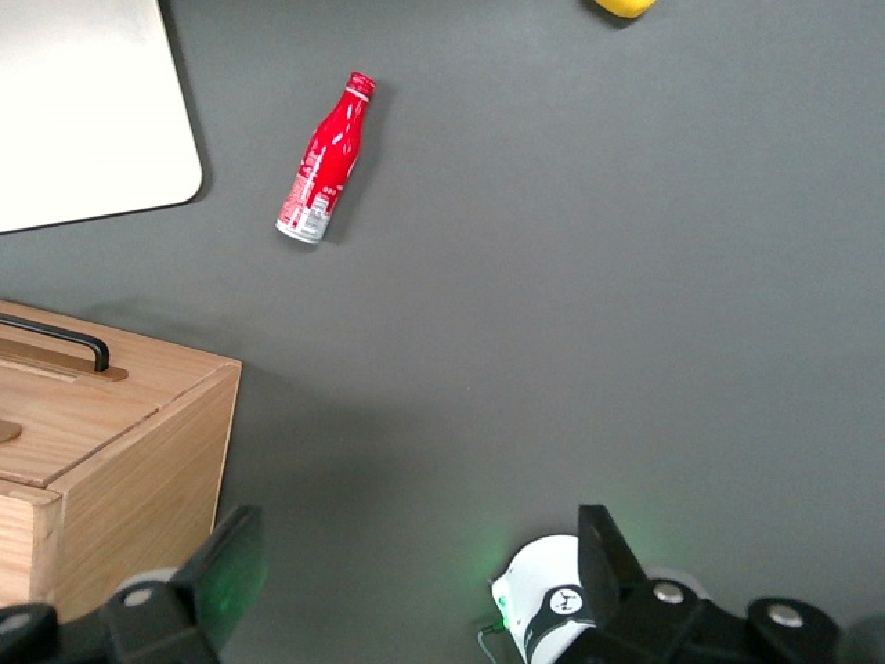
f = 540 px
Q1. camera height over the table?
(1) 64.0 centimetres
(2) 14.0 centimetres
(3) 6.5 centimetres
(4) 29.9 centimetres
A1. 1

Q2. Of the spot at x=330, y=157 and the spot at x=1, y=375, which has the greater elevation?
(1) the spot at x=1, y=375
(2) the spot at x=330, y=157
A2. 1

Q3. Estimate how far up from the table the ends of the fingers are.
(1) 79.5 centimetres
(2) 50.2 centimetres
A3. 2

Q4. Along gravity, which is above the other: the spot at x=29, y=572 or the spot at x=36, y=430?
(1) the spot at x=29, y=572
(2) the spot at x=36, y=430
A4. 1

